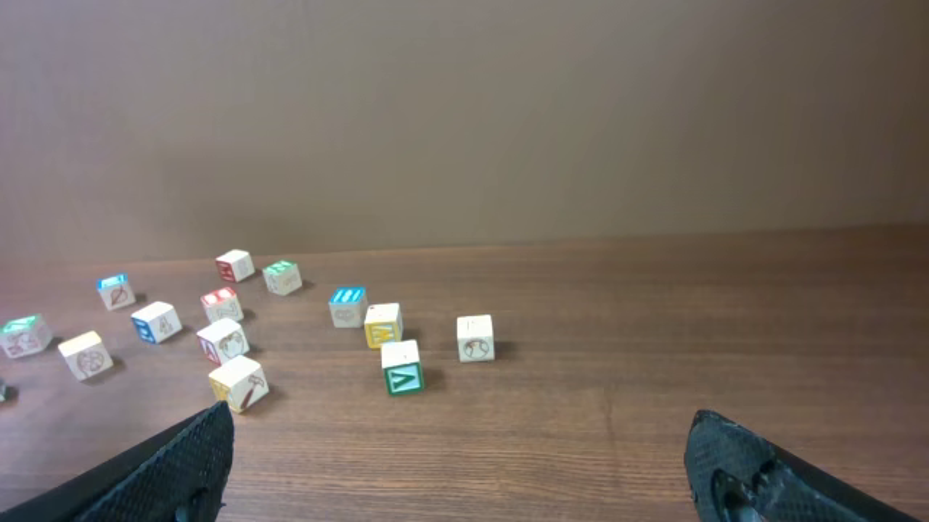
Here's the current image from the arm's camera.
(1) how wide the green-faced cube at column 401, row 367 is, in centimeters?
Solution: 2.8
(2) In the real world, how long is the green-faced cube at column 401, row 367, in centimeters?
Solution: 4.1
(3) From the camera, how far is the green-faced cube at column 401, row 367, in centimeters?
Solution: 36.9
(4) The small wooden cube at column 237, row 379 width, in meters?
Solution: 0.040
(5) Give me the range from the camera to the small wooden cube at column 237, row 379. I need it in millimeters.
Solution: 368
